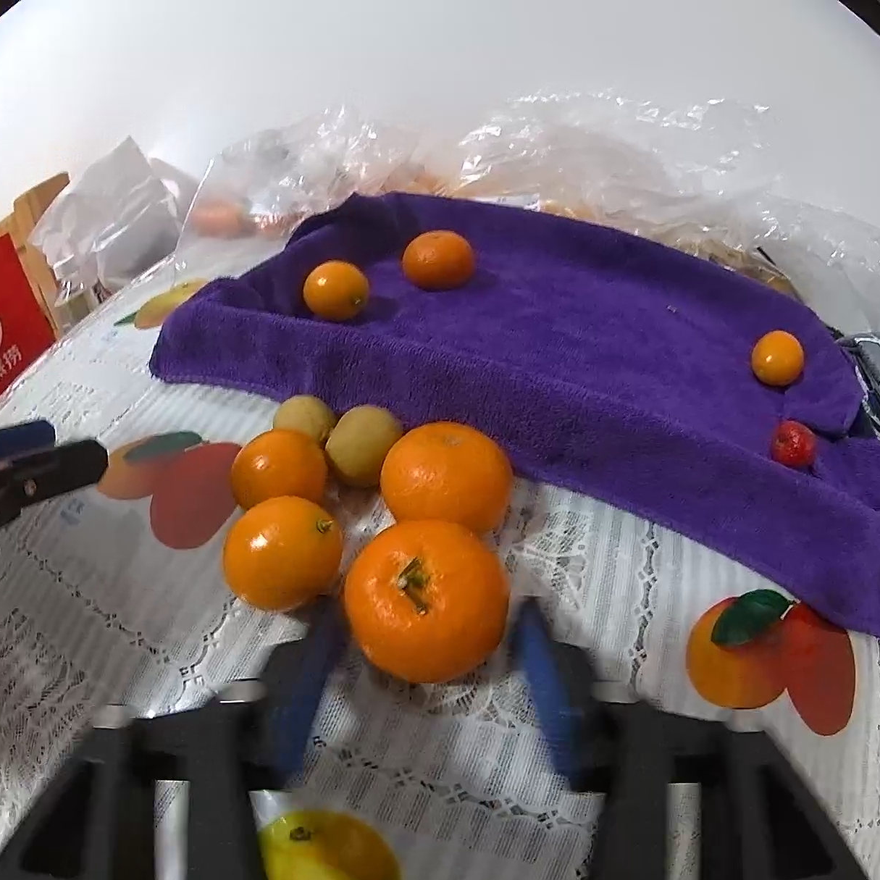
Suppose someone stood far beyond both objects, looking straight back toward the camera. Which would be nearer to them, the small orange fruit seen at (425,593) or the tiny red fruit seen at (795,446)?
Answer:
The tiny red fruit.
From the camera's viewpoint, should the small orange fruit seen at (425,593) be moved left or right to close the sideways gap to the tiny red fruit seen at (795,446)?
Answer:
Right.
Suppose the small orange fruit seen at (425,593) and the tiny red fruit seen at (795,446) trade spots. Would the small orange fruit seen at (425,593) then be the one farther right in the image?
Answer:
Yes.
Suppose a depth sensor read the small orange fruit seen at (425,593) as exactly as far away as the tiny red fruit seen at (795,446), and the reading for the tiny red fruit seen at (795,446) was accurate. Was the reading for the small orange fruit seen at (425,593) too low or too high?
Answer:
Too high.
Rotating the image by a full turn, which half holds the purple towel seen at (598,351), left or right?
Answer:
Right.
